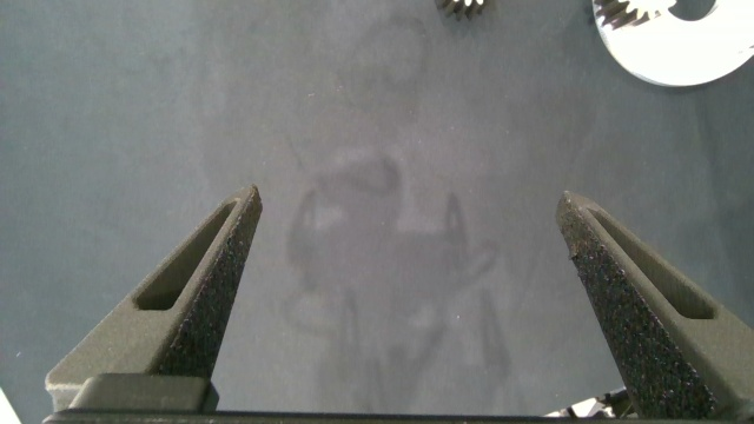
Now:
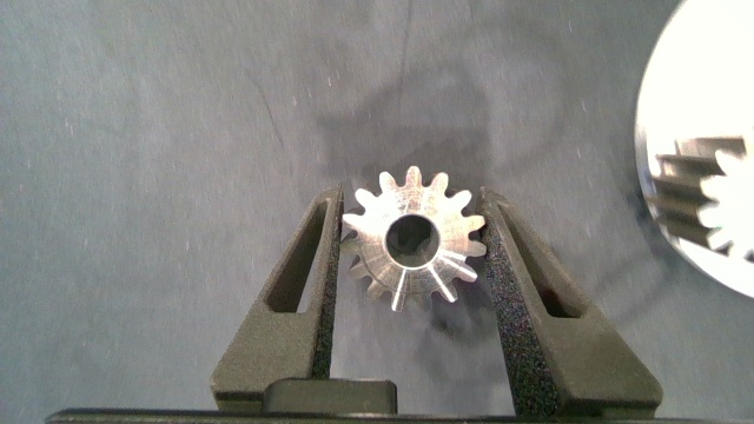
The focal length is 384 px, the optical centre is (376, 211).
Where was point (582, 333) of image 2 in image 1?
on the gripper
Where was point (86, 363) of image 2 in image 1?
[260, 36]
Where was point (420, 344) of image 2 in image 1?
[462, 69]
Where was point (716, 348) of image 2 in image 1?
[615, 111]
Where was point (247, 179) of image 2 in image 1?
out of view
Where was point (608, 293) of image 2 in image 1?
[566, 64]
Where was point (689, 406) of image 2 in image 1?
[596, 145]
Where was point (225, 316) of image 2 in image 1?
[357, 25]
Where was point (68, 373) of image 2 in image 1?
[246, 41]
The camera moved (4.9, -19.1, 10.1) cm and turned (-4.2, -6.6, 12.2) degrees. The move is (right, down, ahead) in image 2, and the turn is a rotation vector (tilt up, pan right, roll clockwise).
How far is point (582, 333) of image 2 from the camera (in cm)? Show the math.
Same point in image 1: it moves with the camera, so can't triangulate
Depth ≈ 7.4 cm
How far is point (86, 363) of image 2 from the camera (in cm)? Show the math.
Same point in image 1: (260, 36)
Lens distortion: small
With the camera's turn undone = (260, 36) rotated by (4.2, 6.6, -12.2) degrees = (267, 32)
Shift in y = 32 - 363 = -331 px
Pixels from centre = 32 - 211 = -179 px
Depth = (focal length × move down - pixels from centre × move ahead) / shift = (384 × (-19.1) - (-179) × 10.1) / (-331) = (-7334.4 - (-1807.9)) / (-331) = -5526.5 / (-331) = 16.7 cm
